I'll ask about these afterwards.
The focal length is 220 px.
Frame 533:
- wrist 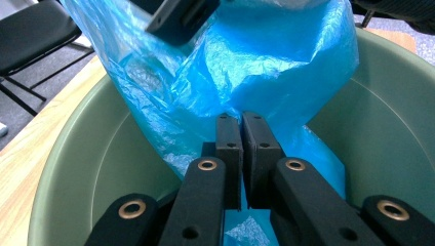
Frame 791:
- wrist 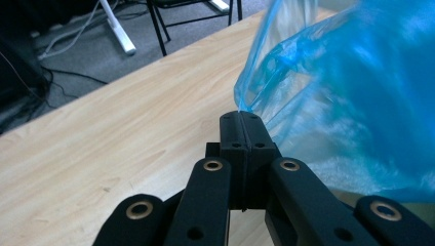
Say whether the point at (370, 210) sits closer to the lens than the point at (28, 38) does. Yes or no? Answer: Yes.
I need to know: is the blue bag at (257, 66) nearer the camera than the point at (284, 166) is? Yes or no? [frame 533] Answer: No.
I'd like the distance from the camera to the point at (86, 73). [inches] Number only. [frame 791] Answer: 55.8
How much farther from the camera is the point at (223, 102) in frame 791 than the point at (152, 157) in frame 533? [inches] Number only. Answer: 7.1
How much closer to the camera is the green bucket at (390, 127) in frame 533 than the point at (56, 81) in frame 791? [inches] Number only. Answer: 49.5
